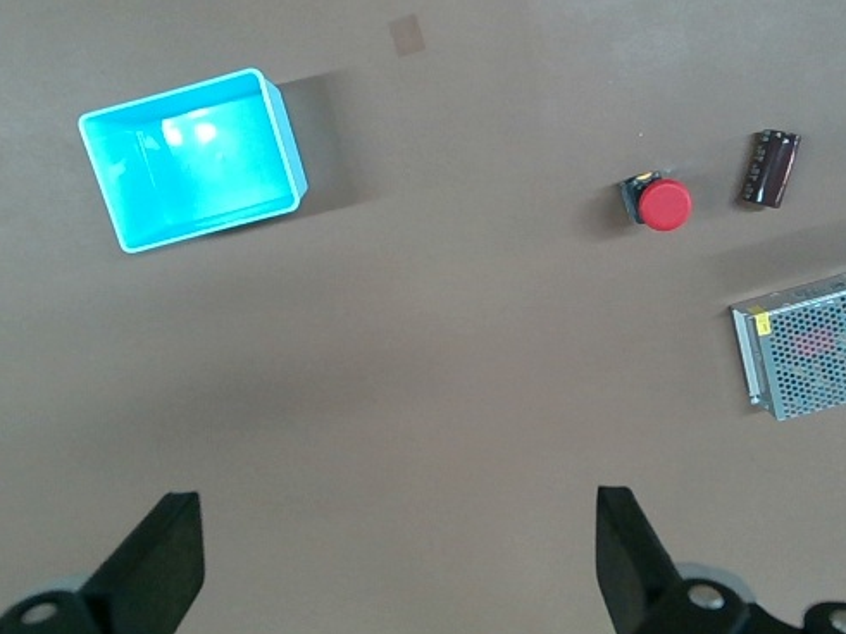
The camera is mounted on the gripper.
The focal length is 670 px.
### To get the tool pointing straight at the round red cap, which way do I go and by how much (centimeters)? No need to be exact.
18 centimetres to the right and 7 centimetres up

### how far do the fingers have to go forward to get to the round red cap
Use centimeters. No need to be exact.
about 34 centimetres

